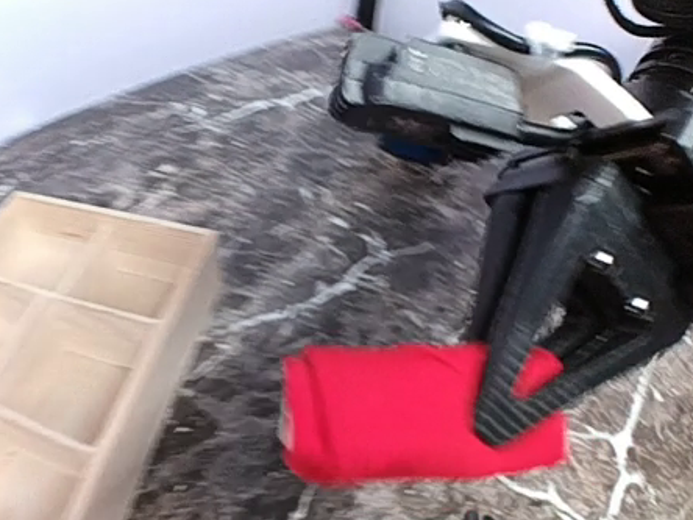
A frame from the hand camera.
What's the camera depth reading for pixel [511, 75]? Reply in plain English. Approximately 5.6 inches.
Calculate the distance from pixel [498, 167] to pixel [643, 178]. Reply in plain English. approx 15.3 inches
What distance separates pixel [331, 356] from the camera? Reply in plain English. Approximately 5.7 inches.
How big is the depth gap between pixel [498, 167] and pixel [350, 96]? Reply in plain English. Close to 14.9 inches.
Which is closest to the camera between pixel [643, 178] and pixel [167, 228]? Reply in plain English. Pixel [643, 178] is in front.
